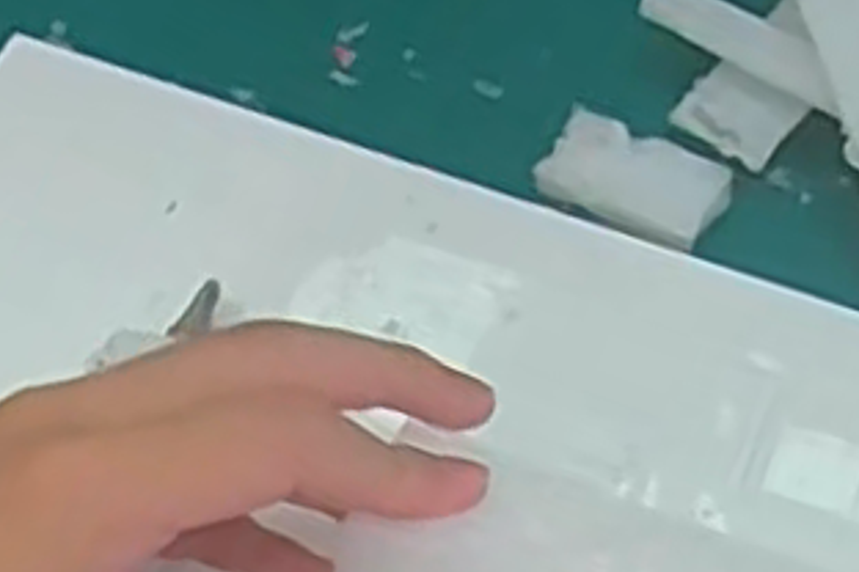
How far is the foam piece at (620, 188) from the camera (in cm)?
46.1
